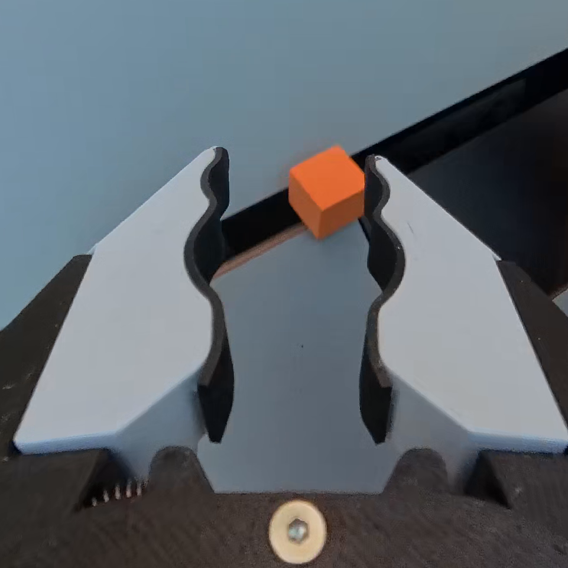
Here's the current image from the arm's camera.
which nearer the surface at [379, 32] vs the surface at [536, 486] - The surface at [536, 486].
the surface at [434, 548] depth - 5.4 cm.
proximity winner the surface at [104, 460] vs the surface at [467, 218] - The surface at [104, 460].
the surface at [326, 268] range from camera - 21.5 cm.
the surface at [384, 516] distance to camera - 5.6 cm.
